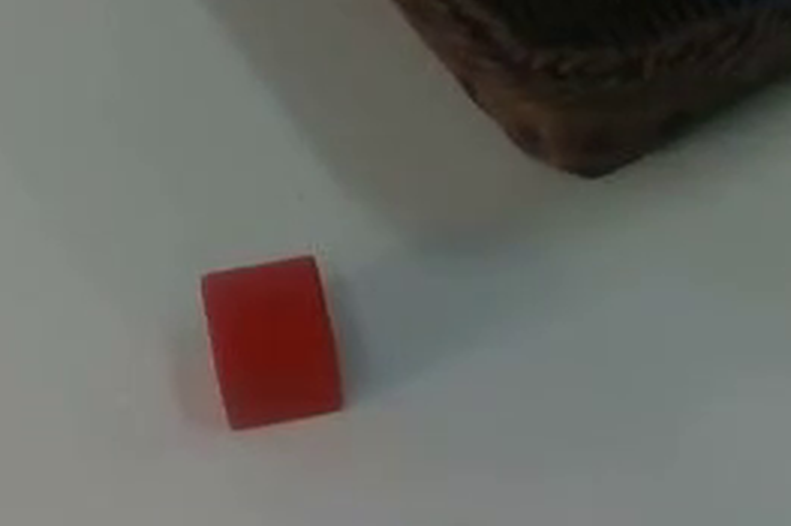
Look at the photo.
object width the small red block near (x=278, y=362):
1.1 in
